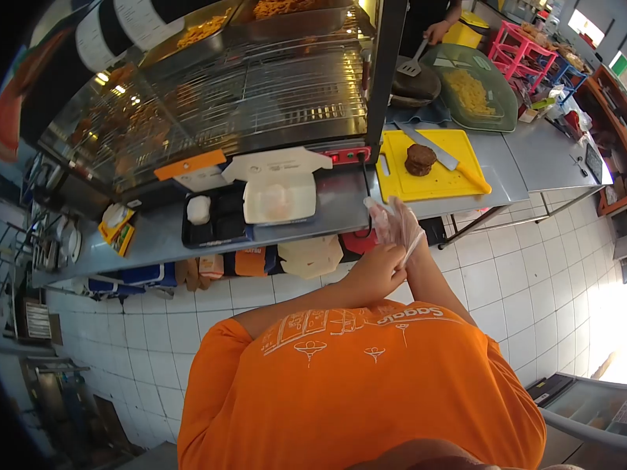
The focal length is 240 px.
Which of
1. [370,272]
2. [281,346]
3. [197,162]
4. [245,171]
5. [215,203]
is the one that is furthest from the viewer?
[215,203]

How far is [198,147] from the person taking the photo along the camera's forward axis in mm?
608

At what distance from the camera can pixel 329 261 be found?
3.615 feet

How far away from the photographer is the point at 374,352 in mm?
211

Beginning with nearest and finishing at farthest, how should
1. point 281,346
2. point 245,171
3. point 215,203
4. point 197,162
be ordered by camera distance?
point 281,346
point 197,162
point 245,171
point 215,203

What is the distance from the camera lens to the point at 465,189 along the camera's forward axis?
24.03 inches

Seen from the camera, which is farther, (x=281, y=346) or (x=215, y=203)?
(x=215, y=203)

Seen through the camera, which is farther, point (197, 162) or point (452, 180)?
point (452, 180)

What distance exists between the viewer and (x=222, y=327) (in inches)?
12.76

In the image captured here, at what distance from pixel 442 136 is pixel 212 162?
69.1 centimetres

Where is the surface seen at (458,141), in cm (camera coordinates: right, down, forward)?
(46.2, -30.7, 63.5)

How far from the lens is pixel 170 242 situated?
75.2cm

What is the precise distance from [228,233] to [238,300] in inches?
35.97

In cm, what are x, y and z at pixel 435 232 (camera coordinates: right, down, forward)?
(73.9, -1.3, 133.7)

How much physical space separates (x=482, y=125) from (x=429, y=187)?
0.380m

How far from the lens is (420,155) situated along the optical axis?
1.945ft

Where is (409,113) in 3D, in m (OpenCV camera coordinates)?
(0.314, -0.416, 0.692)

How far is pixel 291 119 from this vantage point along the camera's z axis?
602 millimetres

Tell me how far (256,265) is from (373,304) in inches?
41.96

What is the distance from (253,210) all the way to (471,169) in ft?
2.173

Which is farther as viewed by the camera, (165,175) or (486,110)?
(486,110)

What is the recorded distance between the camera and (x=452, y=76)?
2.269ft

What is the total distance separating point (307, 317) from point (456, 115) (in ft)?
2.721
